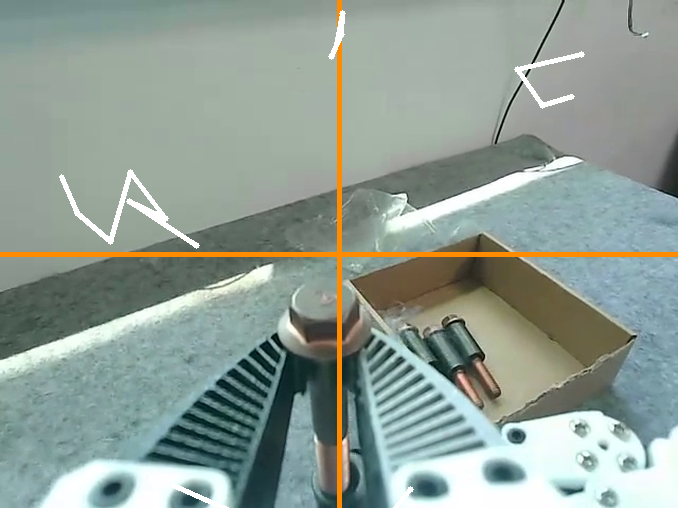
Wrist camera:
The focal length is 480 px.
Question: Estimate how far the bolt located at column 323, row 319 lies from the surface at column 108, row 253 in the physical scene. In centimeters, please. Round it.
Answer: 44

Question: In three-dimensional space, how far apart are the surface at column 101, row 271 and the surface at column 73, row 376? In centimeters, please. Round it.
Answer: 14

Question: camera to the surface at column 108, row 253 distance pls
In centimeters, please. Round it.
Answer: 49

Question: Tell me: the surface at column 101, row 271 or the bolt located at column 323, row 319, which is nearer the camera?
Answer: bolt located at column 323, row 319

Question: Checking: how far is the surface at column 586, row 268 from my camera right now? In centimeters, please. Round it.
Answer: 47

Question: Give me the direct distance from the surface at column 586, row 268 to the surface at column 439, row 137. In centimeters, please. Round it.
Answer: 27

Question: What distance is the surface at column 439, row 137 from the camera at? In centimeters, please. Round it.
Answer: 65

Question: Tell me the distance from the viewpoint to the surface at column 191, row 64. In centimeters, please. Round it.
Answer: 44

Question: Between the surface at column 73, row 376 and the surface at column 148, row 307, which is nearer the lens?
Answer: surface at column 73, row 376

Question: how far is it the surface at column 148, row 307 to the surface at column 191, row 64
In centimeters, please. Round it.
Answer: 22

